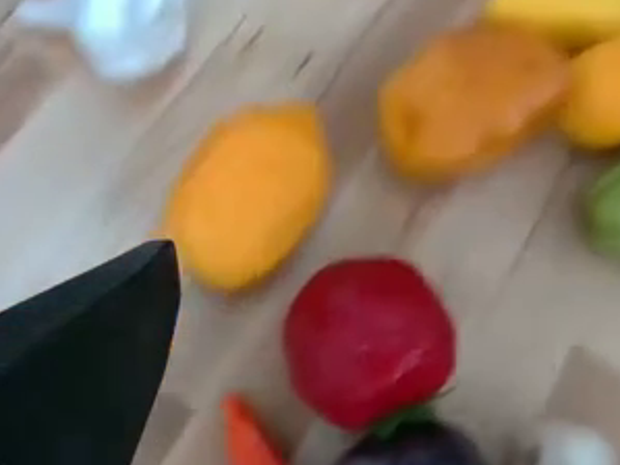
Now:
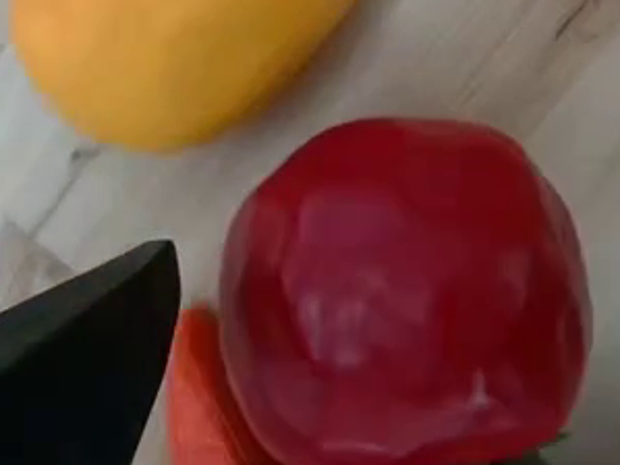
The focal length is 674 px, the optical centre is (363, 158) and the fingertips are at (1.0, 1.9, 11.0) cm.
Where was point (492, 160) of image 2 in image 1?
[398, 267]
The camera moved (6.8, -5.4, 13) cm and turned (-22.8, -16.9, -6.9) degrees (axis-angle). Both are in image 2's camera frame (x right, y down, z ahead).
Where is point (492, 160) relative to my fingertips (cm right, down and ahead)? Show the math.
In image 1: (398, 267)
Lens distortion: small
With the camera's turn undone = (398, 267) rotated by (22.8, 16.9, 6.9) degrees = (613, 8)
Shift in y = 8 - 160 = -152 px
Pixels from centre = 8 - 158 = -150 px
Depth = (focal length * move down - pixels from centre * move ahead) / shift = (674 * (-5.4) - (-150) * 13) / (-152) = (-3639.6 - (-1950)) / (-152) = -1689.6 / (-152) = 11.1 cm
Right of the camera = (x - centre x) * depth / focal length = (492 - 363) * 11.1 / 674 = 2.1 cm
Down from the camera = (y - centre y) * depth / focal length = (160 - 158) * 11.1 / 674 = 0.0 cm
Offset = (right, down, depth) - fingertips = (2.1, 0.0, 11.1) - (1.0, 1.9, 11.0) = (1.1, -1.9, 0.1) cm
Between the fingers? maybe
